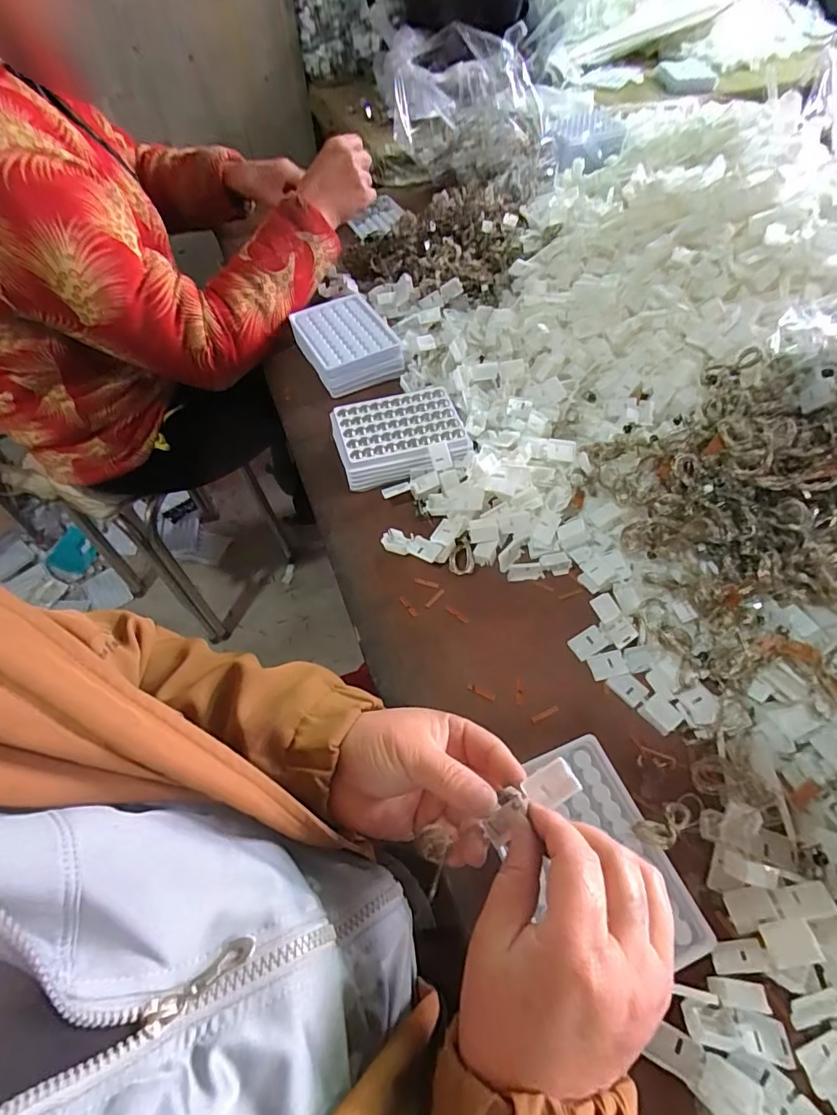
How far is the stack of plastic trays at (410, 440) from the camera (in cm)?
52.6
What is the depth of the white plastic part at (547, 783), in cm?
26.6
